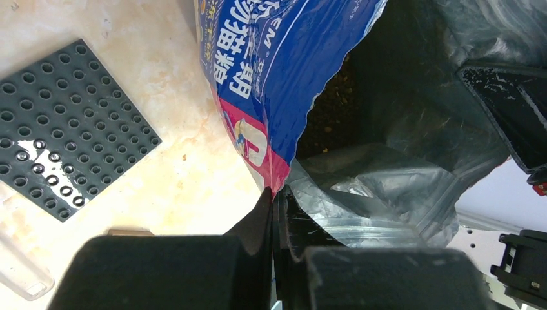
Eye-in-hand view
If I drew a straight line from the spot at column 467, row 235 to the spot at column 68, row 114, how long would it be in inches? Approximately 21.1 in
Is the spot at column 508, row 219 nearer the camera than the spot at column 68, row 114 is? No
What's the z-distance of the spot at column 173, row 159 from the camera in inches? Approximately 14.0 in
how far between the spot at column 508, row 219 and the spot at column 144, row 131
(in inches) Approximately 33.4 in
What's the extra depth of the spot at column 467, row 235 beyond the spot at column 70, row 77 in inches? Approximately 6.5 in
Estimate the camera's range to the spot at column 70, row 236. (in inches) Approximately 11.4 in
Estimate the camera's range to the spot at column 144, row 131. (in inches) Approximately 12.4 in
Judging from the image, how far is the spot at column 173, row 159 from the spot at column 70, row 77 in inches? Approximately 5.5 in
